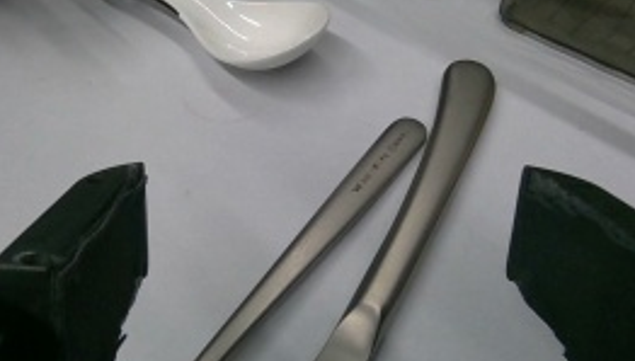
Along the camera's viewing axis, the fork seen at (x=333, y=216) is 162 mm out.
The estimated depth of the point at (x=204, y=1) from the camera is 216 mm.
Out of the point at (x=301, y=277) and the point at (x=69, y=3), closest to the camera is the point at (x=301, y=277).
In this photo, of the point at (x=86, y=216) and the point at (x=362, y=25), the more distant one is the point at (x=362, y=25).
